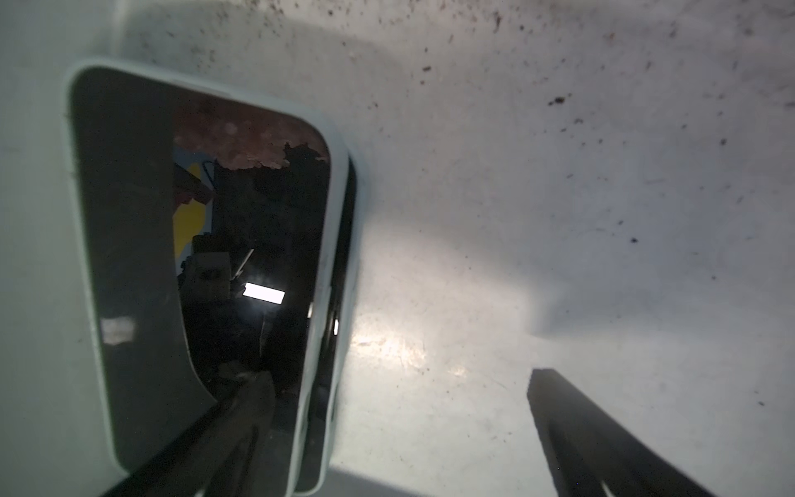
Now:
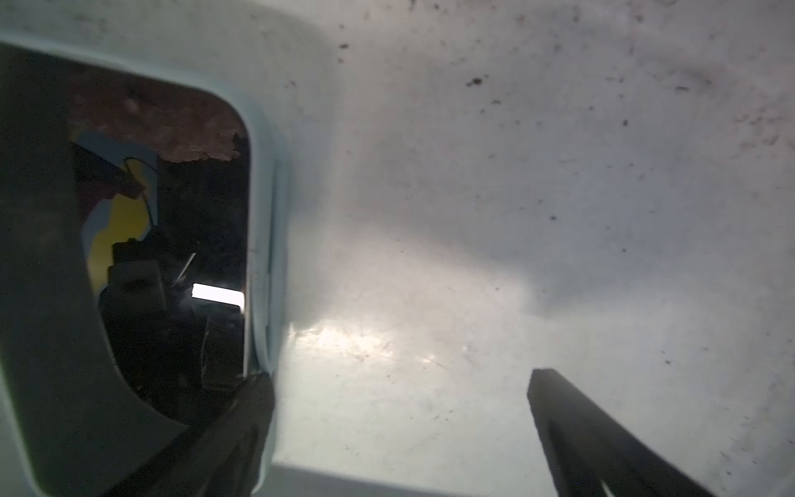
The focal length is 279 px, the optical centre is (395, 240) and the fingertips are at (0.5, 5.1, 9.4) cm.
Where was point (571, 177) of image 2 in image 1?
[657, 198]
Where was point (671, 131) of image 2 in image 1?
[778, 150]
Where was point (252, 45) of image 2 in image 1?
[341, 70]
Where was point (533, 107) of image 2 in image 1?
[619, 126]
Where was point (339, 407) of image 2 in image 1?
[397, 418]
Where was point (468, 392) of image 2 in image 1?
[529, 415]
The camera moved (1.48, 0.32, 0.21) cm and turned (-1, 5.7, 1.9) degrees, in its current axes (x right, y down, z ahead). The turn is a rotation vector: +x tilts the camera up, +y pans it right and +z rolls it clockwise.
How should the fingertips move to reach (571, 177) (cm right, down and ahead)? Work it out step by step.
In image 1: (657, 198)
Lens distortion: small
Corrected for the turn = (657, 198) rotated by (1, -5.7, -1.9) degrees = (608, 189)
Disparity in x = 608 - 571 = 37 px
Pixels from centre = 608 - 395 = 213 px
Depth = (focal length * move right - pixels from centre * move ahead) / disparity = (279 * 1.48 - 213 * 0.21) / 37 = (412.92 - 44.73) / 37 = 368.19 / 37 = 10.0 cm
Right of the camera = (x - centre x) * depth / focal length = (571 - 395) * 10.0 / 279 = 6.3 cm
Down from the camera = (y - centre y) * depth / focal length = (177 - 240) * 10.0 / 279 = -2.3 cm
From the fingertips = (right, down, depth) - fingertips = (6.3, -2.3, 10.0) - (0.5, 5.1, 9.4) = (5.8, -7.4, 0.6) cm
Between the fingers? no
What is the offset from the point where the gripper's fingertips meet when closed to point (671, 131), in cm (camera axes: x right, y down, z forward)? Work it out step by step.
In image 1: (778, 150)
Lens distortion: small
Corrected for the turn = (778, 150) rotated by (1, -5.7, -1.9) degrees = (706, 145)
Disparity in x = 706 - 671 = 35 px
Pixels from centre = 706 - 395 = 311 px
Depth = (focal length * move right - pixels from centre * move ahead) / disparity = (279 * 1.48 - 311 * 0.21) / 35 = (412.92 - 65.31) / 35 = 347.61 / 35 = 9.9 cm
Right of the camera ≈ 9.9 cm
Down from the camera ≈ -3.6 cm
From the fingertips = (right, down, depth) - fingertips = (9.9, -3.6, 9.9) - (0.5, 5.1, 9.4) = (9.4, -8.7, 0.5) cm
Between the fingers? no
